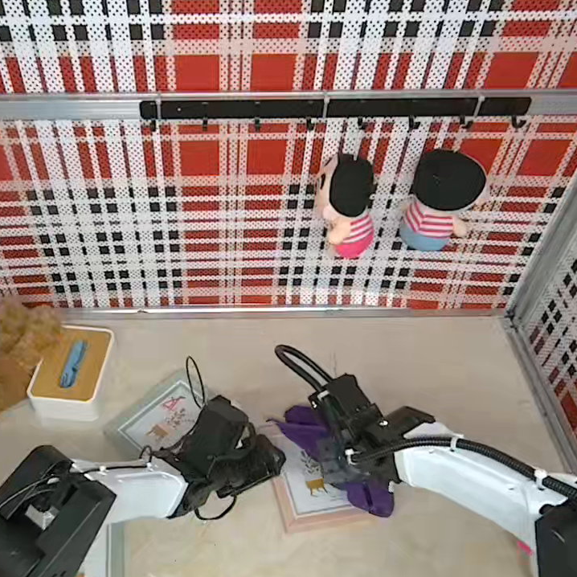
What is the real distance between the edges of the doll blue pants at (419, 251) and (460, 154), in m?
0.165
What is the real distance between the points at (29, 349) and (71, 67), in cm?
47.3
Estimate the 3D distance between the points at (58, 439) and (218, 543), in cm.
34.4
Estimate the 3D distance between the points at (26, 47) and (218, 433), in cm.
62.9
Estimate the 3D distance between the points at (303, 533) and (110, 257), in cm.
65.4
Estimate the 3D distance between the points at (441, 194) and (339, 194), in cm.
16.8
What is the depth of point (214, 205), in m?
1.094
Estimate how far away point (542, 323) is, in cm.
120.4
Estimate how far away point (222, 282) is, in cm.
125.7
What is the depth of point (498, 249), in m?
1.168
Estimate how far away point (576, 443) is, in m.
1.087
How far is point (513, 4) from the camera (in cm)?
82.3
